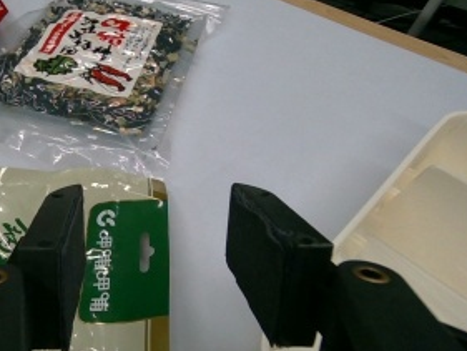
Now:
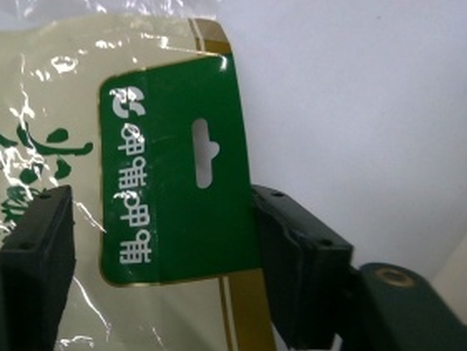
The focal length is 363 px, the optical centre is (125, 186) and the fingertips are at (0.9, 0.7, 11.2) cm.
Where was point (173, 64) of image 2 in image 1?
[134, 200]
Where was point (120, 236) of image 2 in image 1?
[92, 295]
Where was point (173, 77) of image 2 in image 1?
[133, 208]
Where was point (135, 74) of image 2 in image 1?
[112, 203]
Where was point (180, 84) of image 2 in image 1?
[137, 212]
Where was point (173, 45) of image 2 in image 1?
[136, 191]
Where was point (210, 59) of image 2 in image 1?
[154, 201]
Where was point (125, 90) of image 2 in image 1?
[105, 211]
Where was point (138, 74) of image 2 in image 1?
[114, 203]
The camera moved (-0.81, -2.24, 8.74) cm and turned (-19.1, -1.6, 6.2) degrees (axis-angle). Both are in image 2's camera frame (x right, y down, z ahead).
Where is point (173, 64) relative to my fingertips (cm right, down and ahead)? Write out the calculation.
In image 1: (134, 200)
Lens distortion: small
Corrected for the turn = (134, 200) rotated by (19.1, 1.6, -6.2) degrees = (140, 74)
Shift in x = 140 − 173 = -33 px
Pixels from centre = 140 − 125 = 15 px
Depth = (focal length × move right − pixels from centre × move ahead) / shift = (363 × (-0.81) − 15 × 8.74) / (-33) = (-294.03 − 131.1) / (-33) = -425.13 / (-33) = 12.9 cm
Right of the camera = (x − centre x) × depth / focal length = (173 − 125) × 12.9 / 363 = 1.7 cm
Down from the camera = (y − centre y) × depth / focal length = (64 − 186) × 12.9 / 363 = -4.3 cm
From the fingertips = (right, down, depth) − fingertips = (1.7, -4.3, 12.9) − (0.9, 0.7, 11.2) = (0.8, -5.0, 1.7) cm
Would the fingertips close on that exact spot? no
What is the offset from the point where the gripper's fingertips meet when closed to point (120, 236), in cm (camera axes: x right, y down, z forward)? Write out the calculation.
In image 1: (92, 295)
Lens distortion: small
Corrected for the turn = (92, 295) rotated by (19.1, 1.6, -6.2) degrees = (108, 173)
Shift in y = 173 − 236 = -63 px
Pixels from centre = 173 − 186 = -13 px
Depth = (focal length × move down − pixels from centre × move ahead) / shift = (363 × (-2.24) − (-13) × 8.74) / (-63) = (-813.12 − (-113.62)) / (-63) = -699.5 / (-63) = 11.1 cm
Right of the camera = (x − centre x) × depth / focal length = (120 − 125) × 11.1 / 363 = -0.2 cm
Down from the camera = (y − centre y) × depth / focal length = (236 − 186) × 11.1 / 363 = 1.5 cm
From the fingertips = (right, down, depth) − fingertips = (-0.2, 1.5, 11.1) − (0.9, 0.7, 11.2) = (-1.1, 0.8, -0.1) cm
Would the fingertips close on that exact spot? yes
